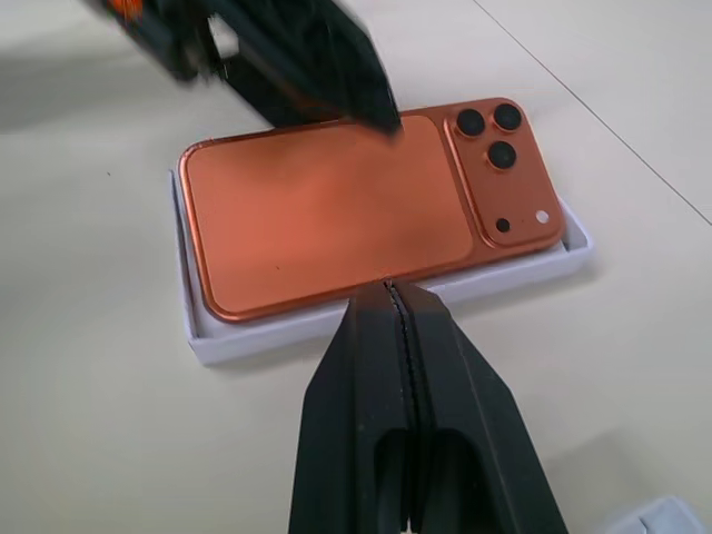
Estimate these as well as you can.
Query: From this vantage point, how far off is the white box at [221, 343]?
Result: Roughly 16.3 cm.
Query: From the camera's point of view, is pixel [671, 514] or pixel [537, 165] farther away?
Result: Pixel [537, 165] is farther.
Query: Depth estimate for pixel [560, 208], please.
Result: The depth is 20.0 cm.
